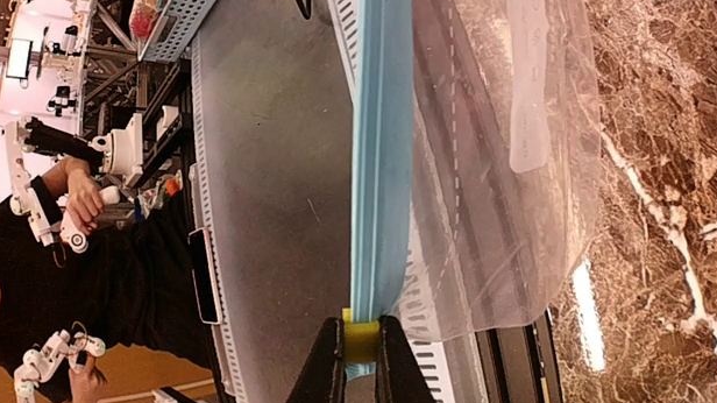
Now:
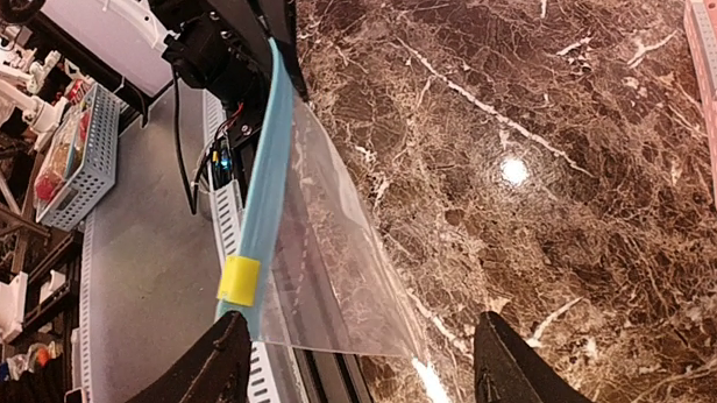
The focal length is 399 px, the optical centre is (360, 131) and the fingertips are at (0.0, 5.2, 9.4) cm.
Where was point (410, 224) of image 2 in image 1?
[601, 32]
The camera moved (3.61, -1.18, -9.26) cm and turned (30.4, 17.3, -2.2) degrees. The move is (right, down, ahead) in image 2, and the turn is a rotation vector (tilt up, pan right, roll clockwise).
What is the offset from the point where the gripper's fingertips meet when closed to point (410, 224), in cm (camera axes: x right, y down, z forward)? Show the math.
In image 1: (601, 32)
Lens distortion: too large to triangulate
Depth by eye ≈ 34.2 cm
Right of the camera ≈ 4.4 cm
Down from the camera ≈ 8.1 cm
Offset = (right, down, depth) − fingertips = (4.4, 8.1, 34.2) − (0.0, 5.2, 9.4) = (4.4, 2.9, 24.8) cm
If I closed now, would that point be between the fingertips? no
